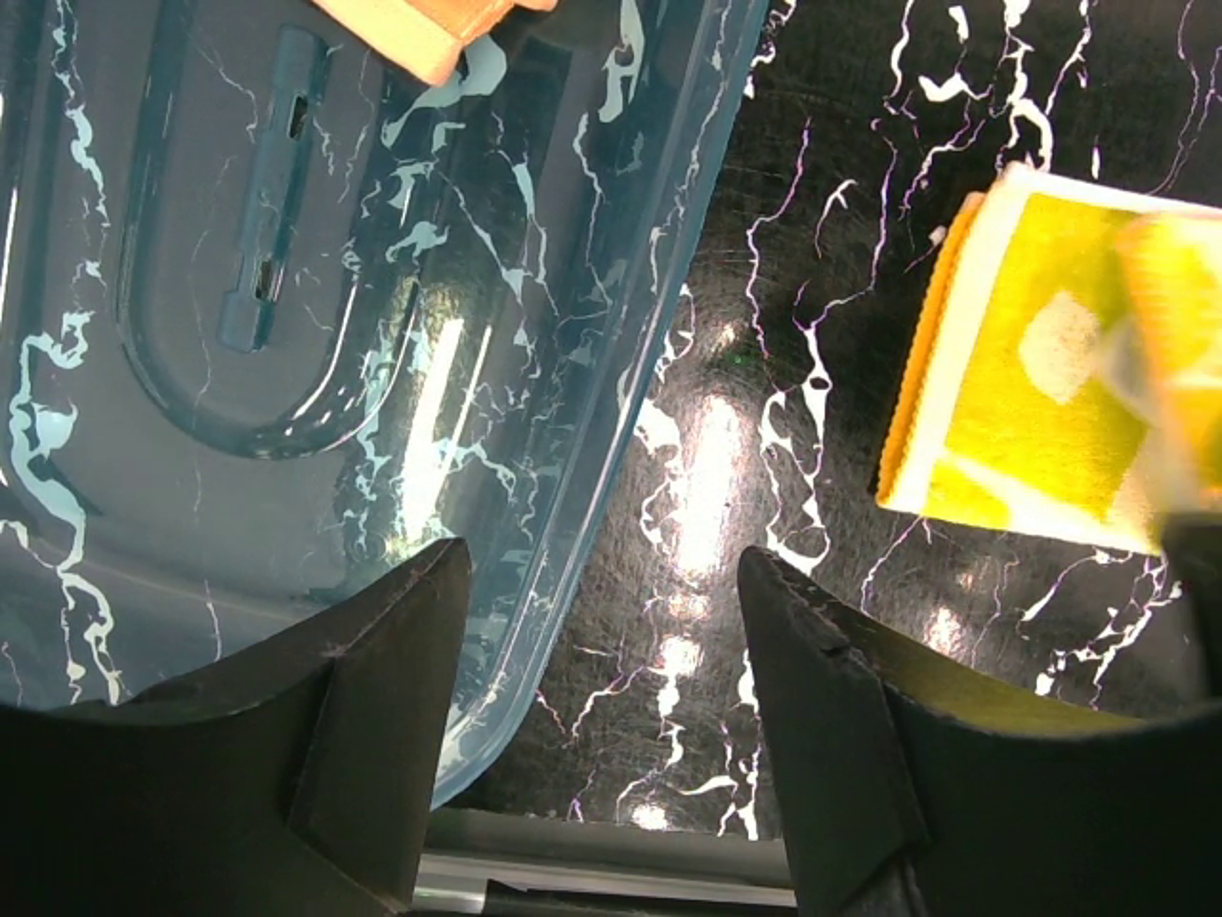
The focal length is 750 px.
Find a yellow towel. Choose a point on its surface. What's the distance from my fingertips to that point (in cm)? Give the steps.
Where the fingertips would meet: at (604, 562), depth: about 14.9 cm
Yellow towel: at (1020, 428), depth: about 27.4 cm
Ahead = object depth - fingertip depth = 27.4 - 14.9 = 12.5 cm
Right of the fingertips: about 15.2 cm
Down from the fingertips: about -3.3 cm
Total distance = sqrt(ahead^2 + right^2 + down^2) = sqrt(12.5^2 + 15.2^2 + (-3.3)^2) = 20.0 cm
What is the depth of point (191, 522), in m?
0.276
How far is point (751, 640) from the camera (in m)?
0.140
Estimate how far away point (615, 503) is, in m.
0.283
